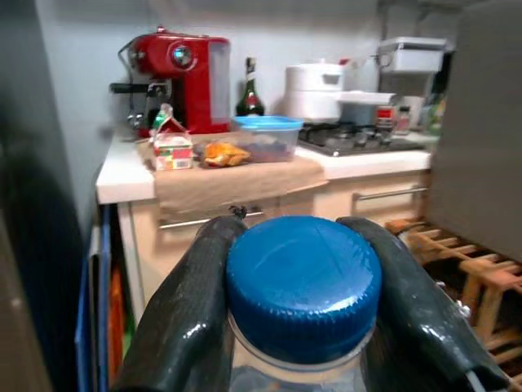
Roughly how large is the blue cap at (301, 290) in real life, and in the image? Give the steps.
Actual span ≈ 2.9 cm
Opposite edges: (228, 290), (379, 290)
Span in pixels = 379 − 228 = 151 px
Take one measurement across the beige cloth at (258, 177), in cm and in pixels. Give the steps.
Actual span ≈ 32.3 cm
Opposite edges: (156, 195), (321, 167)
Span in pixels = √((321 − 156)² + (195 − 167)²) = 167 px
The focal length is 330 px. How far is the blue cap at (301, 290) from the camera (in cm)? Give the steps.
Depth = focal length × actual span / span in pixels = 330 × 2.9 / 151 = 6.3 cm
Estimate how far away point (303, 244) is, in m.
0.073
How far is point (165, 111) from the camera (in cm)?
59.8
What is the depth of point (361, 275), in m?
0.064
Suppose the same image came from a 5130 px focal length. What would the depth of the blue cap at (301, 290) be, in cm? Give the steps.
Depth = focal length × actual span / span in pixels = 5130 × 2.9 / 151 = 98.5 cm
